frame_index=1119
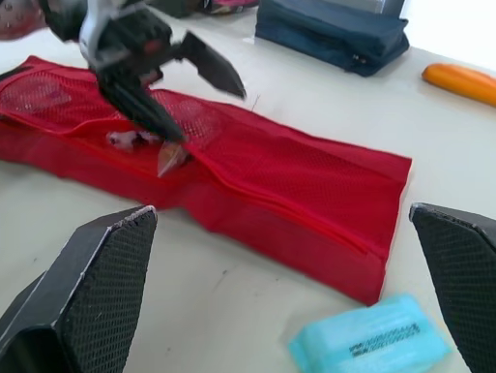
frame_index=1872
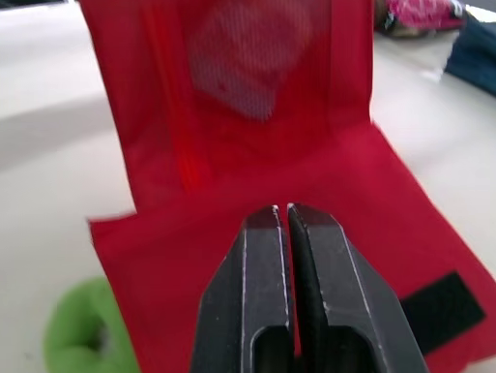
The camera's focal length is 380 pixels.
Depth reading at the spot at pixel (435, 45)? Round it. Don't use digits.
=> fifty-two centimetres
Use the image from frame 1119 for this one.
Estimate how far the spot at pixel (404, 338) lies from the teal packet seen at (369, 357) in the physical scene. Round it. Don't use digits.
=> three centimetres
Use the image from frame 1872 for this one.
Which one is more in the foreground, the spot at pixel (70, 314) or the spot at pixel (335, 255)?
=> the spot at pixel (335, 255)
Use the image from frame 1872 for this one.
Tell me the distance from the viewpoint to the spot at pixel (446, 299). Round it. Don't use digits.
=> sixteen centimetres
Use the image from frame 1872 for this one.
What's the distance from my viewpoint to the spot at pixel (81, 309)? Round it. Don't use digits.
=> nineteen centimetres
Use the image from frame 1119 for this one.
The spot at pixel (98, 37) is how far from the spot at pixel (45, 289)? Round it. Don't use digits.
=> twenty-seven centimetres
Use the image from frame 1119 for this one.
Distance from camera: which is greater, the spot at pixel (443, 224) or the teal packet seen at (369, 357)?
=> the teal packet seen at (369, 357)
